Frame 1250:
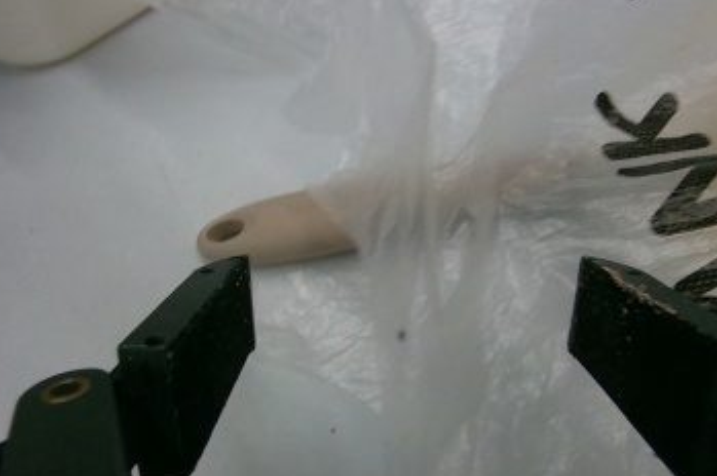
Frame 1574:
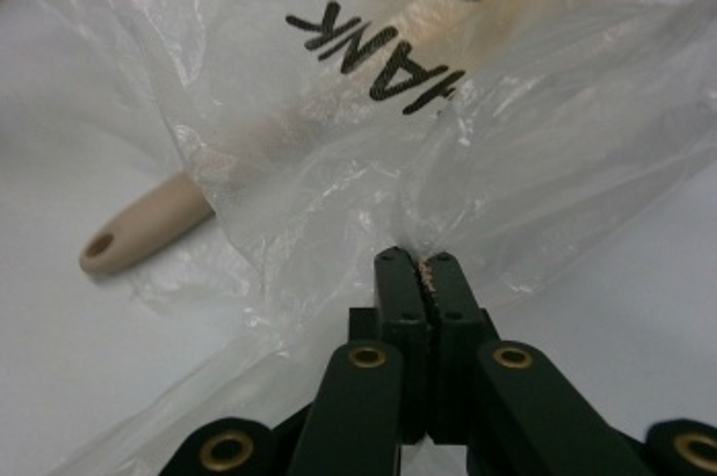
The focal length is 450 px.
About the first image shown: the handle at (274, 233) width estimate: 2.2 cm
